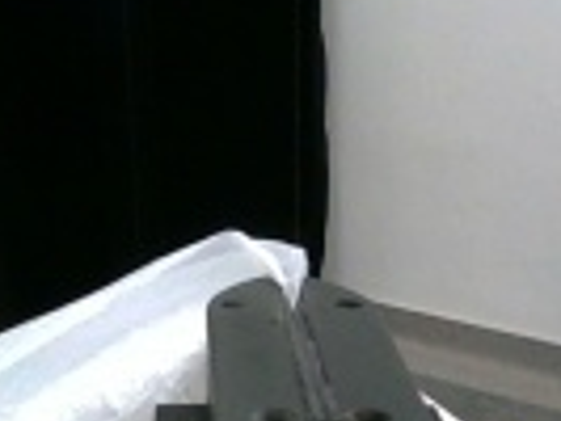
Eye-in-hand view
Q1. Say the depth of the spot at pixel (272,343).
A1. Estimated at 0.3 ft.

Q2. Quick one: the spot at pixel (394,115) nearer the lens than the spot at pixel (255,73)?
A2. no

Q3. Guess how far the spot at pixel (487,52) is from the lens.
A3. Estimated at 6.0 ft.

Q4. Which is the far one, the spot at pixel (128,267) or the spot at pixel (533,355)?
A4. I think the spot at pixel (533,355).

Q5. Checking: how far is the spot at pixel (440,149) from my camera right now?
A5. Somewhere near 6.3 ft.

Q6. If I drew a straight line from the spot at pixel (533,355) to the spot at pixel (272,343), how long would it be?
A6. Around 6.4 ft, point to point.

